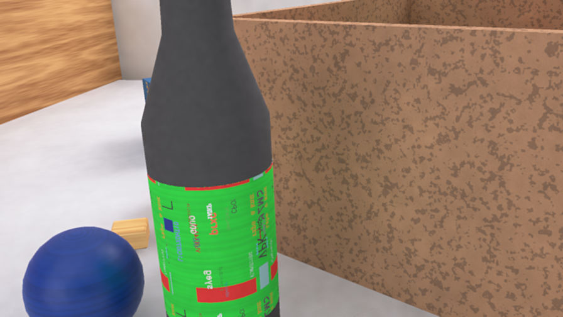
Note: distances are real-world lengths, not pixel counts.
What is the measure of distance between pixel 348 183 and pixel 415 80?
8.3 centimetres

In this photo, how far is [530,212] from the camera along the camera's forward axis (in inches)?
10.63

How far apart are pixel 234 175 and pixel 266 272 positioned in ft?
0.185

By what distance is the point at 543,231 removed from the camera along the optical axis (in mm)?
268

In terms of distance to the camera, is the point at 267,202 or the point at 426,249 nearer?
the point at 267,202

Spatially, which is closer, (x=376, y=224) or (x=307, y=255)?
(x=376, y=224)

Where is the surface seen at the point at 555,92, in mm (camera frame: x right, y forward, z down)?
(126, 246, -30)

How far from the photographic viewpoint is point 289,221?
38.7 centimetres

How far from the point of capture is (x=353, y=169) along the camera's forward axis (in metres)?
0.336

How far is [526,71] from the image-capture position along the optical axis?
25.2 centimetres

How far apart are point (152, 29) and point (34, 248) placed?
699mm

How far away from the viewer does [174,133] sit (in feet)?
0.739

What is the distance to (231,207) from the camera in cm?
23.7

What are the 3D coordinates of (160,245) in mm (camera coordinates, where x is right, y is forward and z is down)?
(-57, 255, 41)

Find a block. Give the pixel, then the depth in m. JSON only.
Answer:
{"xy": [133, 231], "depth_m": 0.414}

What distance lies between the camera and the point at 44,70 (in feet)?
2.872

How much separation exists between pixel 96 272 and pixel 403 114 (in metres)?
0.188

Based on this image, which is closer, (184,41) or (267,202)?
(184,41)
